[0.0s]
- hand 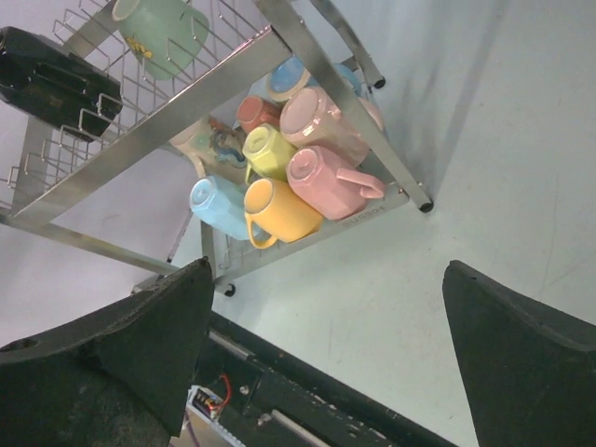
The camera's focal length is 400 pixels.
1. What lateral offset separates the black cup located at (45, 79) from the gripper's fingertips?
left: 28.2 centimetres
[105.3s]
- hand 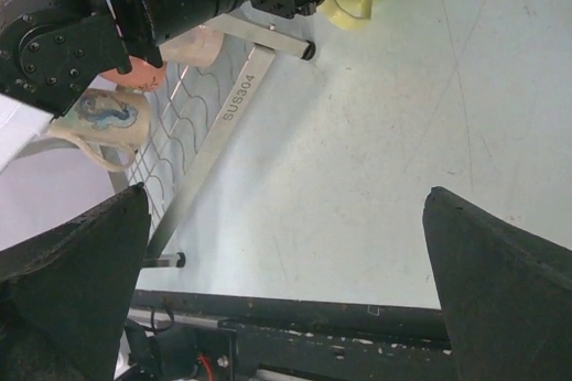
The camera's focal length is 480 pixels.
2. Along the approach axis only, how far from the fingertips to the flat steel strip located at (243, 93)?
30.5 centimetres
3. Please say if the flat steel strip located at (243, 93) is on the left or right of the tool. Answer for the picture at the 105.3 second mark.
left
